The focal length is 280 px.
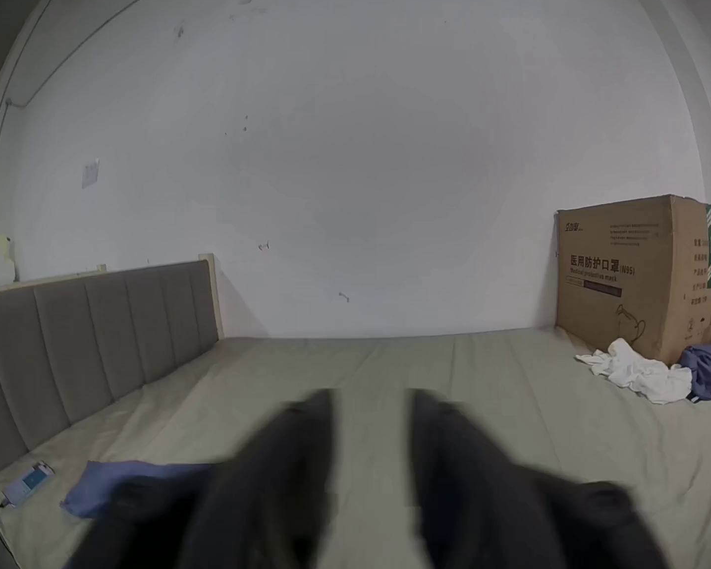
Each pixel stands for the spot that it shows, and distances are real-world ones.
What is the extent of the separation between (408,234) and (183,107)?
4.406ft

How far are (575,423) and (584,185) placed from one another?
3.515ft

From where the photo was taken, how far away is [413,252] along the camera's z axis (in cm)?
108.3

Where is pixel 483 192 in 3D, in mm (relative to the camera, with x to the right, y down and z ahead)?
(513, -370, 1011)

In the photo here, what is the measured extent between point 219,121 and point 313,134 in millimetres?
504

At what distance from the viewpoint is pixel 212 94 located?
3.567 feet

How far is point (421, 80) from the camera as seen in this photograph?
0.967m

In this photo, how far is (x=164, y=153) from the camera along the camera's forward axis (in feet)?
3.801

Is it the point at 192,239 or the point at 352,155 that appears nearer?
the point at 352,155

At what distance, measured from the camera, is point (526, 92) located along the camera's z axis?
0.904 meters

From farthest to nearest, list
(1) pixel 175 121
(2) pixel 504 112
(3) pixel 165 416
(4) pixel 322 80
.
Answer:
(1) pixel 175 121 → (4) pixel 322 80 → (2) pixel 504 112 → (3) pixel 165 416

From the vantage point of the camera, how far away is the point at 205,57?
1061 millimetres

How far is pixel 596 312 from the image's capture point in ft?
2.443

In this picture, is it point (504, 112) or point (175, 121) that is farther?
point (175, 121)

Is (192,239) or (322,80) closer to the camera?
(322,80)

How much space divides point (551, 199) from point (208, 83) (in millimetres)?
1749

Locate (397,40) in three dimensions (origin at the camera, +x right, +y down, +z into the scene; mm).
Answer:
(171, -1103, 948)

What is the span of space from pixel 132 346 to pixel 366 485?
76.9cm

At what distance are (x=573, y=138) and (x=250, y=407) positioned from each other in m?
1.596

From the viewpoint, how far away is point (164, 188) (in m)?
1.181

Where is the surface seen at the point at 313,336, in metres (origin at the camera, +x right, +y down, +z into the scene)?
(-0.182, 0.225, 1.192)

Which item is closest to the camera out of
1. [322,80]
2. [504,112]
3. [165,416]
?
[165,416]

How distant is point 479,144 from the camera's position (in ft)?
3.216
